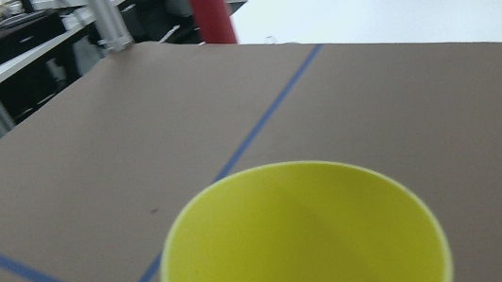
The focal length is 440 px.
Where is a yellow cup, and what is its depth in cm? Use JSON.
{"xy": [316, 218], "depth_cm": 14.2}
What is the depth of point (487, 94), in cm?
40.6
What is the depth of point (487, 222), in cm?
30.0
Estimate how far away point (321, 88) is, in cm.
49.9
